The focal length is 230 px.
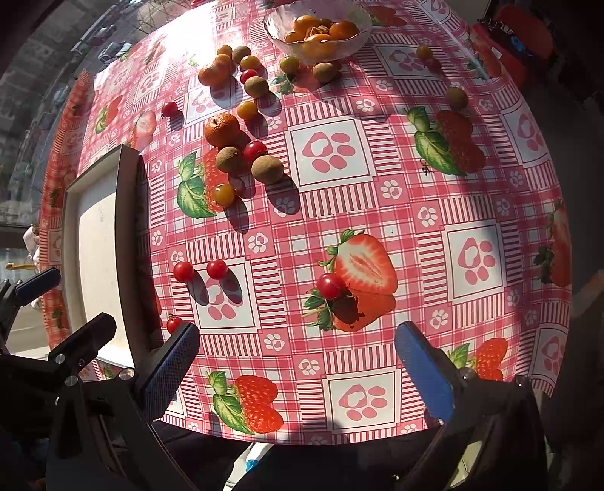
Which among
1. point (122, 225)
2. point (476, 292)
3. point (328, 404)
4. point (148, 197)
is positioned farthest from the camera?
point (148, 197)

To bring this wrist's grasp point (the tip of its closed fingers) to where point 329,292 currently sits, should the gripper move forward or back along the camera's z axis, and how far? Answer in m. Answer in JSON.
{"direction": "forward", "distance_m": 0.052}

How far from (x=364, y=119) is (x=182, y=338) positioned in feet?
0.751

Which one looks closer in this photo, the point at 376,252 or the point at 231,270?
the point at 376,252

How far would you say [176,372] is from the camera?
3.13 inches

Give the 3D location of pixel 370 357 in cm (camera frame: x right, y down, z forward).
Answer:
(6.8, 9.1, 19.1)

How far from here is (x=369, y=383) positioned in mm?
190

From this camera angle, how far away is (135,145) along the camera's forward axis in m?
0.249

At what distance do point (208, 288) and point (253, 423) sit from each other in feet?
0.531

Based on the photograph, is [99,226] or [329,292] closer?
[329,292]

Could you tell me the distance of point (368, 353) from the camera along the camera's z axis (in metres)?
0.191

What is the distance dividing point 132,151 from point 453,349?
1.441ft

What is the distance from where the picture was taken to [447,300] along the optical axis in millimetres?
178

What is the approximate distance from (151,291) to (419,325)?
0.952 ft

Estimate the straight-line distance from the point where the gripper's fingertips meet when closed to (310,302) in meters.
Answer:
0.074

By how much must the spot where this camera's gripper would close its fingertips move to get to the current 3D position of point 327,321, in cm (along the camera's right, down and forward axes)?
(2.6, 1.9, 7.0)

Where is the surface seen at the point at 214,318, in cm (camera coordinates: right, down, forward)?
(-8.3, 6.1, 22.0)

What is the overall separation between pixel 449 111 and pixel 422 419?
1.083ft

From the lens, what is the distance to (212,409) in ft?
0.727

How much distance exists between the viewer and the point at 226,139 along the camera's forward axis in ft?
0.658

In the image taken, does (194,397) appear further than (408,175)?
Yes

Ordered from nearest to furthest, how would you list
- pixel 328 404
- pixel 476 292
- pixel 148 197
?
pixel 476 292
pixel 328 404
pixel 148 197

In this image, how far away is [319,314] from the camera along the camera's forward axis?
0.201m

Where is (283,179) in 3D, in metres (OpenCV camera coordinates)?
(-0.012, -0.073, 0.206)

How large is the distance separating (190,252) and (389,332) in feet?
0.691

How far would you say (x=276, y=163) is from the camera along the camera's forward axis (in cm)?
18.6

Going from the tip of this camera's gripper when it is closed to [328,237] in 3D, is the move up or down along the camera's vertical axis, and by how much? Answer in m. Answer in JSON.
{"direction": "up", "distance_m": 0.054}
